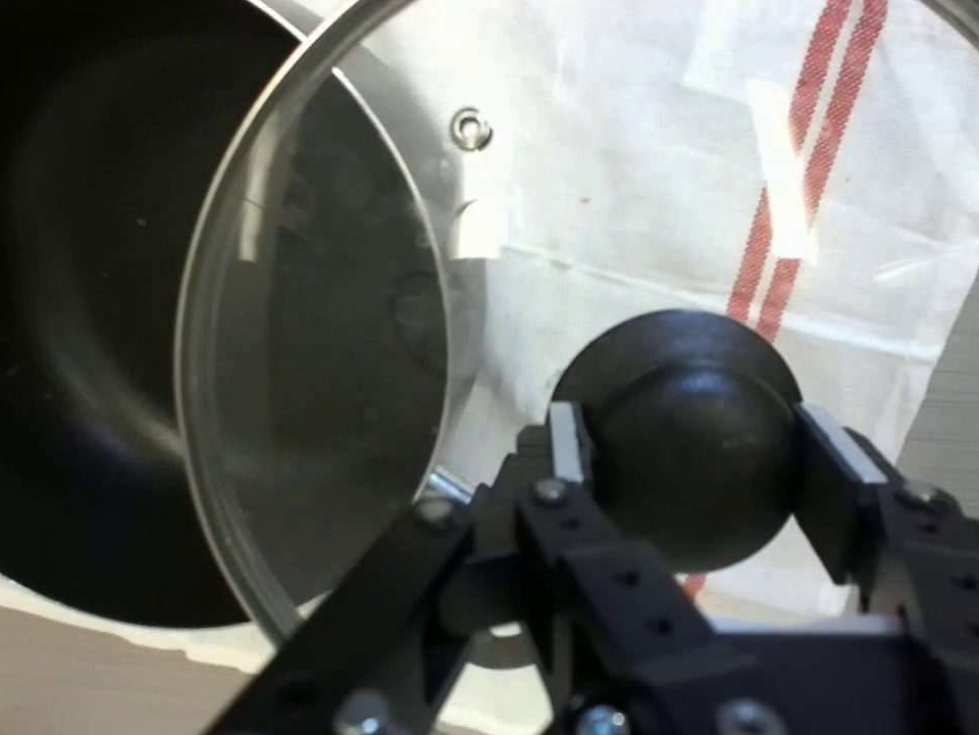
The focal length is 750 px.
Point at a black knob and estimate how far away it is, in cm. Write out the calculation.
Pixel: (701, 474)
Endpoints: (642, 314), (746, 559)
Size in pixels = √((746 - 642)² + (559 - 314)²) = 266 px
True size ≈ 5.9 cm
Distance = focal length × true size / size in pixels = 750 × 5.9 / 266 = 16.6 cm
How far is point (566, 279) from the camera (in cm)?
34.7
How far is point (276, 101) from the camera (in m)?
0.189
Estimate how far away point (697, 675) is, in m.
0.078
